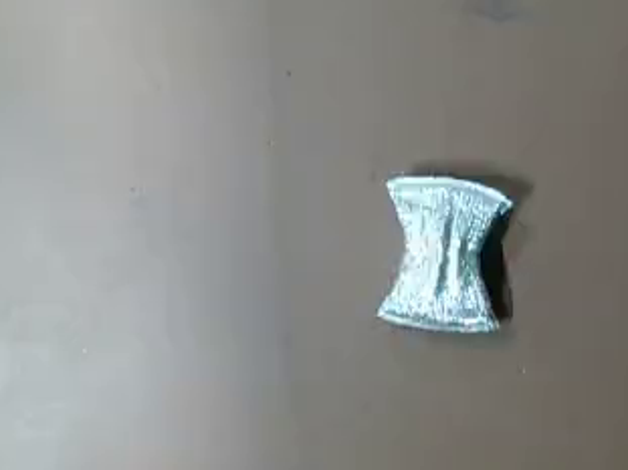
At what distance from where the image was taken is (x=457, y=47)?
0.591 metres

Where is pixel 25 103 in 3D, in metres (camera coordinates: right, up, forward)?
(-0.225, 0.103, 0.664)

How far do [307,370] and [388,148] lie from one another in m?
0.192

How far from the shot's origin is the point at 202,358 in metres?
0.660

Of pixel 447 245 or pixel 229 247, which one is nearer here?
pixel 447 245

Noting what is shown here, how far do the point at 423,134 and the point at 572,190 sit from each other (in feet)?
0.404

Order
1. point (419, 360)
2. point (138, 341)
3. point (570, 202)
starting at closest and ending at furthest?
point (570, 202), point (419, 360), point (138, 341)

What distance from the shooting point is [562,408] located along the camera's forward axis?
1.988 feet

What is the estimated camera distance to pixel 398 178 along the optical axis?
609 mm

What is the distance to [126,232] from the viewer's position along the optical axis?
0.660 metres

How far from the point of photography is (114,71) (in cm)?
64.6

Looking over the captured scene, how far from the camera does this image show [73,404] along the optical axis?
688mm

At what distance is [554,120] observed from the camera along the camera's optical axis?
0.582m

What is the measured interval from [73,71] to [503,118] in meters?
0.338

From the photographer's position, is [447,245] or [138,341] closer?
[447,245]

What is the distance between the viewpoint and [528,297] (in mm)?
601

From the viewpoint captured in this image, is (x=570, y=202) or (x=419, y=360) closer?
(x=570, y=202)

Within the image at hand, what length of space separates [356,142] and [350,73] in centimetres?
5.2

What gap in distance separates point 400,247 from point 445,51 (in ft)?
0.503

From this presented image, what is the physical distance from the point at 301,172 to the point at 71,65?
0.199m

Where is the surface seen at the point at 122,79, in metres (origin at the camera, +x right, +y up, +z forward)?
(-0.147, 0.120, 0.646)

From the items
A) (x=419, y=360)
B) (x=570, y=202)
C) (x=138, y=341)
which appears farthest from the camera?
(x=138, y=341)

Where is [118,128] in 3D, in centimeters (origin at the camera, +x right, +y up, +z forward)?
(-15.2, 8.3, 65.1)
